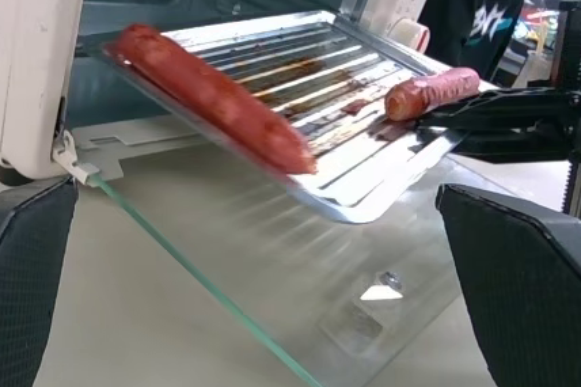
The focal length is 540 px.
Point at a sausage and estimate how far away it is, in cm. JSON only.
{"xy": [181, 74], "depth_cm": 22.1}
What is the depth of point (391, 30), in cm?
41.7
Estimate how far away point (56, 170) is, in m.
0.24
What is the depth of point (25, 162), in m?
0.23
